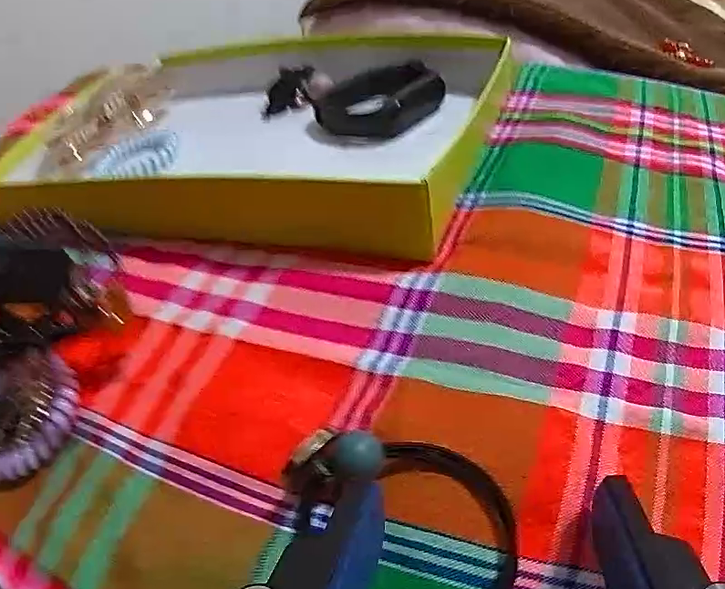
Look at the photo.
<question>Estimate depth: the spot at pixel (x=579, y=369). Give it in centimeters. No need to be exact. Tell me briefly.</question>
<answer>Close to 15 cm.</answer>
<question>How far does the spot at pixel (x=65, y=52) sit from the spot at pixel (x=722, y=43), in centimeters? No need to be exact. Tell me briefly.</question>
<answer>Estimated: 100 cm.</answer>
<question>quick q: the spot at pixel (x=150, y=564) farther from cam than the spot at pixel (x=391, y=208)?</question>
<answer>No</answer>
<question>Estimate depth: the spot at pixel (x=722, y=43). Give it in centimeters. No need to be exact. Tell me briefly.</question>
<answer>Somewhere near 42 cm.</answer>
